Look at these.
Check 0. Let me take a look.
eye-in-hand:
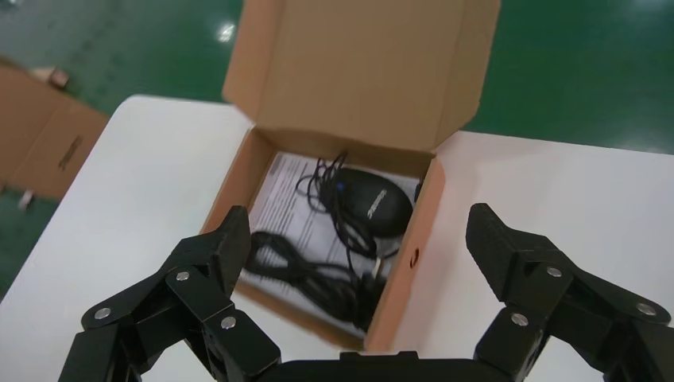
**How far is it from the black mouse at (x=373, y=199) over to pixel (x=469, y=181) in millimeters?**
about 93mm

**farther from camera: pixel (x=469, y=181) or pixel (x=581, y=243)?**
pixel (x=469, y=181)

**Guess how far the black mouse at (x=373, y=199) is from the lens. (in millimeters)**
about 332mm

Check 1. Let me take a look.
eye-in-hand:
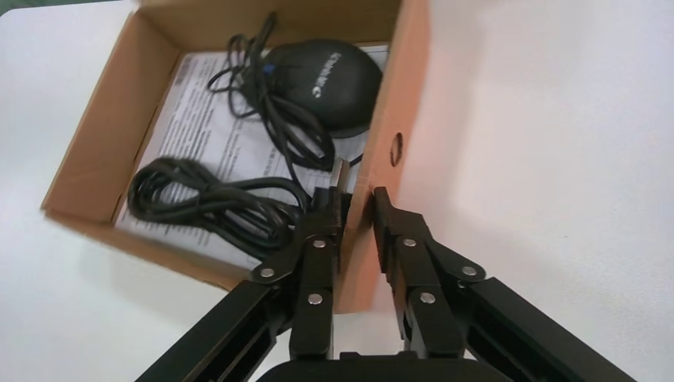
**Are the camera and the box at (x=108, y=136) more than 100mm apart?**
yes

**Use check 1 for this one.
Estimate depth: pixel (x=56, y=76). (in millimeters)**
about 406mm

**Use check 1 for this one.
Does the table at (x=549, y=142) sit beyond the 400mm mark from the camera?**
no

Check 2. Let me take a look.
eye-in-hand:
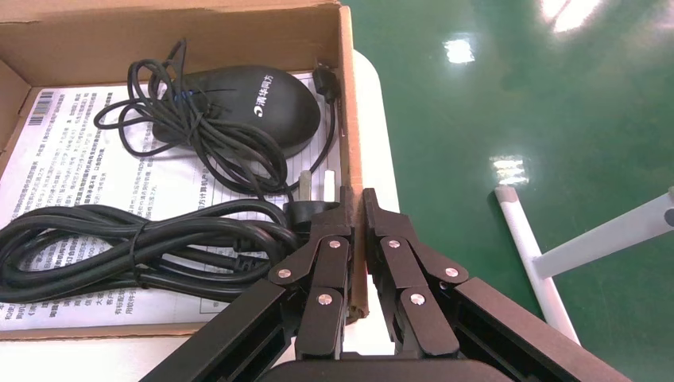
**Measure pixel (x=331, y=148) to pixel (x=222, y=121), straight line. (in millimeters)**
about 69mm

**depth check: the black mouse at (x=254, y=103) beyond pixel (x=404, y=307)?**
yes

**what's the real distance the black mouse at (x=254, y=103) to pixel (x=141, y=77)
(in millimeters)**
about 115mm

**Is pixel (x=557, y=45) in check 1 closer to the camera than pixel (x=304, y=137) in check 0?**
yes

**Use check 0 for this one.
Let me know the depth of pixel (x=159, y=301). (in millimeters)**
about 98mm

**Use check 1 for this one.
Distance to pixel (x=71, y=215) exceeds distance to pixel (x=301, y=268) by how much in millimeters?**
about 150mm

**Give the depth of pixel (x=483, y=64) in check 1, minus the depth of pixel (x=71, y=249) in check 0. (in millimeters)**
-401mm

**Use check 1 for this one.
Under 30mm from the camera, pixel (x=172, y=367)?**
no

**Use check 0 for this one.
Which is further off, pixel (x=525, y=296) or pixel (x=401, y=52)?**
pixel (x=401, y=52)

